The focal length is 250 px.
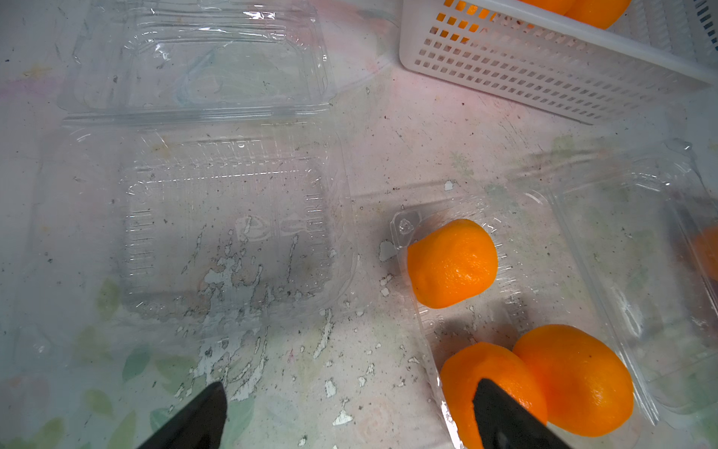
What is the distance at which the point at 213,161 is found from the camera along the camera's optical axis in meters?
0.241

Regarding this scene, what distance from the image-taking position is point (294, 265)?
0.750ft

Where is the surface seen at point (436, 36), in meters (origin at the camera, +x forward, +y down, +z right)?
(0.261, -0.172, 0.075)

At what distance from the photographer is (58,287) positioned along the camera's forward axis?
0.190 metres

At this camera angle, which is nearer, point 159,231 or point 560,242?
point 159,231

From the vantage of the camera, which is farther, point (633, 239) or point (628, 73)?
point (633, 239)

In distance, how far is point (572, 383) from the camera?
182mm

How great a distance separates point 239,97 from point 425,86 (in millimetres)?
210

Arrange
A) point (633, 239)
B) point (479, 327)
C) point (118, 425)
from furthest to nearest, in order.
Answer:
point (633, 239)
point (479, 327)
point (118, 425)

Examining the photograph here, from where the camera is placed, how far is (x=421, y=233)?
0.260m

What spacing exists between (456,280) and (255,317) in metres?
0.166

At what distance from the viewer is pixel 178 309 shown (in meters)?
0.202

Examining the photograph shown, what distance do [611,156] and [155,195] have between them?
520 millimetres

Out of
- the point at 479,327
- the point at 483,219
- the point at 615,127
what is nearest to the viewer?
the point at 479,327

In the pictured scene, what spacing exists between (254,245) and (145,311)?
97mm

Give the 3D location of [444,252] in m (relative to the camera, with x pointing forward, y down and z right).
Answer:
(0.192, 0.021, 0.064)

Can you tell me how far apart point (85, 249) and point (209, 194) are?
0.339 ft

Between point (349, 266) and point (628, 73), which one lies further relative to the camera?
point (628, 73)

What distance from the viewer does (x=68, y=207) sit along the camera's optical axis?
207 mm

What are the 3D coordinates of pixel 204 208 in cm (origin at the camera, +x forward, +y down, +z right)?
(22.8, -1.4, -14.1)

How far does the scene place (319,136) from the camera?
0.269 metres

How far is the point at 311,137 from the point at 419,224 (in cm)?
14.0

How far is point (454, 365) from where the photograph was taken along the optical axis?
0.200 m
